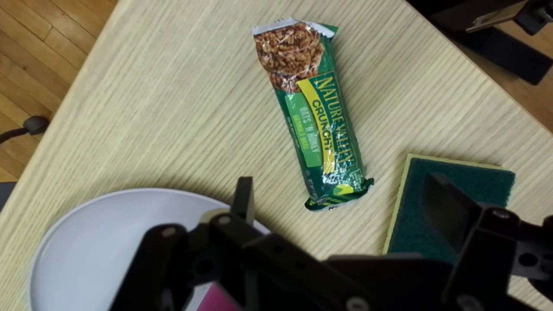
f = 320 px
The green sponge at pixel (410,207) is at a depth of 22.9 cm.
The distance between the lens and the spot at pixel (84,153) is 26.1 cm.
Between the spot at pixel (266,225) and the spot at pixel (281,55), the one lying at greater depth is the spot at pixel (266,225).
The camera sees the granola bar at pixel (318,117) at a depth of 20.9 cm.
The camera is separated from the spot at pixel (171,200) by 25.7 cm.
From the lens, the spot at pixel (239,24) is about 22.5 cm away.
